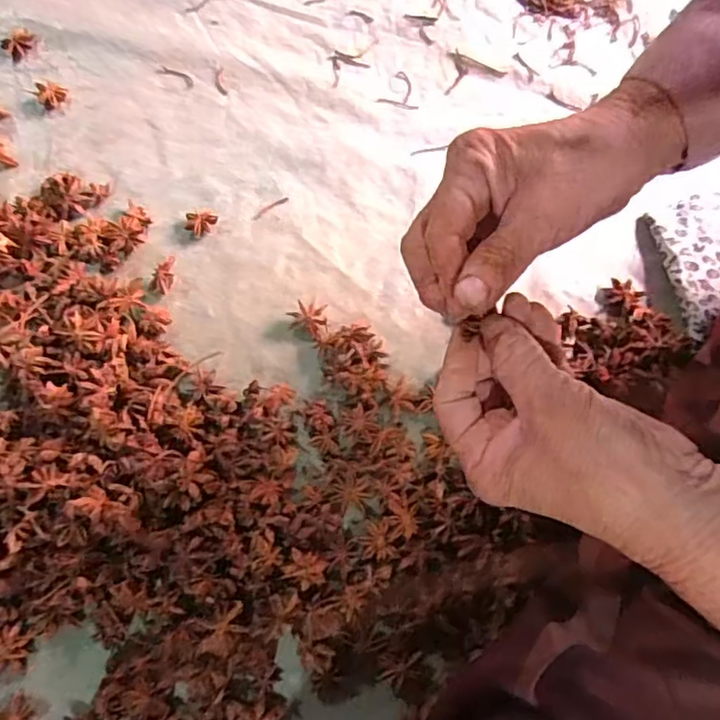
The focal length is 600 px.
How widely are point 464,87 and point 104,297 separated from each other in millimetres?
342

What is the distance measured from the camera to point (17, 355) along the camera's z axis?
392 mm

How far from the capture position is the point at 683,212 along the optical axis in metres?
0.46

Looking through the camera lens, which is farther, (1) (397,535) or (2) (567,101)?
(2) (567,101)

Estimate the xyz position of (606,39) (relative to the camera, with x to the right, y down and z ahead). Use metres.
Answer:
(0.219, -0.285, 0.531)

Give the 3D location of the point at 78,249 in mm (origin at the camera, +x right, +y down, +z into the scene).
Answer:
(-205, -81, 436)

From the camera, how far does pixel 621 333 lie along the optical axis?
42.1 centimetres

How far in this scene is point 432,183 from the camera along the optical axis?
47.3 centimetres

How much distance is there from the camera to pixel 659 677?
222mm

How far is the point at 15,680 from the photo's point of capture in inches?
14.10

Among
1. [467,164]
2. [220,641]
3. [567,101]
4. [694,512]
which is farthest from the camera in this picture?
[567,101]

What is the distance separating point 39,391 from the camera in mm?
391

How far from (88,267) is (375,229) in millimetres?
216

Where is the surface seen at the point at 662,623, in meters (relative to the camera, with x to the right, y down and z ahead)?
(0.122, 0.106, 0.241)

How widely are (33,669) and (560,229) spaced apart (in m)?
0.39

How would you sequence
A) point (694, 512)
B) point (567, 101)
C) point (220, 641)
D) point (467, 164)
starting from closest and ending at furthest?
1. point (694, 512)
2. point (467, 164)
3. point (220, 641)
4. point (567, 101)

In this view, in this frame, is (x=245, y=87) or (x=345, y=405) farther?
(x=245, y=87)

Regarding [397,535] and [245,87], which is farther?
[245,87]

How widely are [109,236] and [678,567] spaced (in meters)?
0.41

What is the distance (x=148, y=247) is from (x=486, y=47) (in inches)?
13.38

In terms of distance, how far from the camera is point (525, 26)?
1.755ft

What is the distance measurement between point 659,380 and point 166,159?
0.40 m

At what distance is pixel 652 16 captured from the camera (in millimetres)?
537
